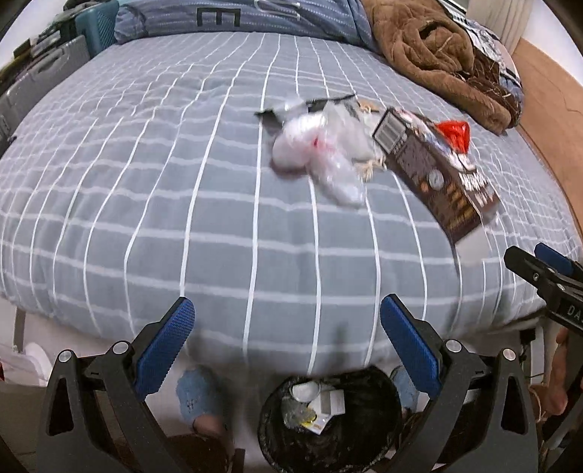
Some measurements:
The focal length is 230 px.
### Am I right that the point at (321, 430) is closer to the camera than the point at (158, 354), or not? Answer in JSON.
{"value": false}

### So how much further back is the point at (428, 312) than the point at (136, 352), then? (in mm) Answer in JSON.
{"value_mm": 108}

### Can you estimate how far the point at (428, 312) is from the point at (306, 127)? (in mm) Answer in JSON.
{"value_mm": 187}

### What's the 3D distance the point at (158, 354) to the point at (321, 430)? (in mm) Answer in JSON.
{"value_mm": 602}

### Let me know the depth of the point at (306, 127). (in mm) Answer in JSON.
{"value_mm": 173}

